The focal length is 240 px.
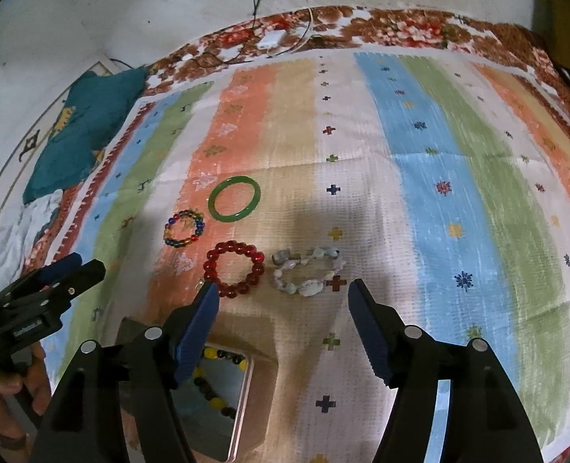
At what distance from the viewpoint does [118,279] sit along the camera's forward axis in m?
0.296

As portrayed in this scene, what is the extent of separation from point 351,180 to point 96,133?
2.435 ft

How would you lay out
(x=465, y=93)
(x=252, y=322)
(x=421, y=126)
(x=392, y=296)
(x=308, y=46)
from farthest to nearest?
1. (x=308, y=46)
2. (x=465, y=93)
3. (x=421, y=126)
4. (x=252, y=322)
5. (x=392, y=296)

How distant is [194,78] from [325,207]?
68.6cm

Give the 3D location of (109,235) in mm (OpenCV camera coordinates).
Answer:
(-313, 8, 354)

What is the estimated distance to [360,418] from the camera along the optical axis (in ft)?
0.510

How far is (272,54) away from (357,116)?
43.4 centimetres

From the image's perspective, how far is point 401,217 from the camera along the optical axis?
245mm

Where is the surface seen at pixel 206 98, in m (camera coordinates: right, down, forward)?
(-0.193, -0.325, 0.513)

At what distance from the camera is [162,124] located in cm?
51.6

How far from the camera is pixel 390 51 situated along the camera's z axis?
0.469 meters

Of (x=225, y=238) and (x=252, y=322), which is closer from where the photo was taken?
(x=252, y=322)

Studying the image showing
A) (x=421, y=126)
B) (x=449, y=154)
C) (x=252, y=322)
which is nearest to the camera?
(x=252, y=322)

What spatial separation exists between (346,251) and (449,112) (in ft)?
1.055

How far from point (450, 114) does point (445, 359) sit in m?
0.414

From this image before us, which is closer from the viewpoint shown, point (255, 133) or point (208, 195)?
point (208, 195)

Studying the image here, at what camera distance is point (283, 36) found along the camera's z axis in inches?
24.56

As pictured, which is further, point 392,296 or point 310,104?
point 310,104

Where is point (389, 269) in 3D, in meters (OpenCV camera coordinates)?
(0.103, 0.038, 0.222)

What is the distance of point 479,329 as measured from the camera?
162mm

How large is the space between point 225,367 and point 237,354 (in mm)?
20

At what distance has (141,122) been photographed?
1.881ft

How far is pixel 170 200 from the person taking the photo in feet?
1.161
